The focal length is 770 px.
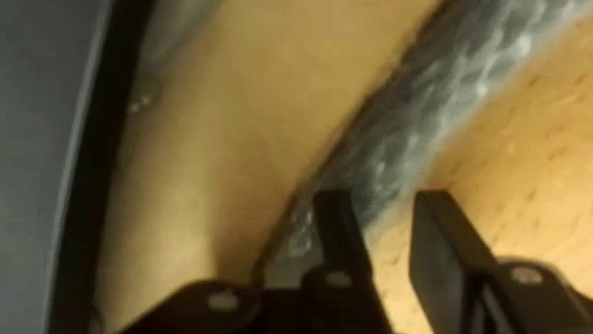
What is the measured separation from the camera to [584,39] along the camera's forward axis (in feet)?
0.53

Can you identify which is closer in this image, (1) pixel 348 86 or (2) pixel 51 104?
(2) pixel 51 104

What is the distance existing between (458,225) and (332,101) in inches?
1.39

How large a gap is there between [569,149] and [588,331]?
7.5 centimetres

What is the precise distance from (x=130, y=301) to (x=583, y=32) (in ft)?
0.35

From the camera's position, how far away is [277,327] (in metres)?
0.12

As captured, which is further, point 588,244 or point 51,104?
point 588,244

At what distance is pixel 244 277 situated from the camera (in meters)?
0.16

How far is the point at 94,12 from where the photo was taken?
0.10 meters

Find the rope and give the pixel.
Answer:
(509, 27)

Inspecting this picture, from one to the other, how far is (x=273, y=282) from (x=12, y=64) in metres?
0.08

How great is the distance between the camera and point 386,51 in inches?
5.76

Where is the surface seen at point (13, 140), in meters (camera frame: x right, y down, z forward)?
(-0.042, -0.004, 0.112)

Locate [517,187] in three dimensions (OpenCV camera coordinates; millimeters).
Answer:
(50, 5, 178)

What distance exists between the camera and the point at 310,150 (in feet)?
0.50

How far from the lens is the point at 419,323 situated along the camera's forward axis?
0.614 ft

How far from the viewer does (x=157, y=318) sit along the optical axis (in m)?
0.11
